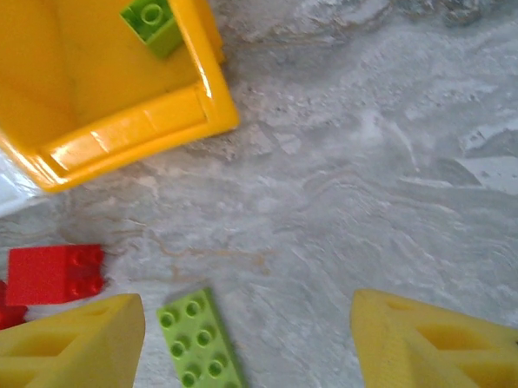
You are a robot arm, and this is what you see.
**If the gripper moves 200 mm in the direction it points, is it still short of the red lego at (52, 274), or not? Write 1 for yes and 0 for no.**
0

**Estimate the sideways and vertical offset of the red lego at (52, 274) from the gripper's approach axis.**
left: 106 mm; down: 54 mm

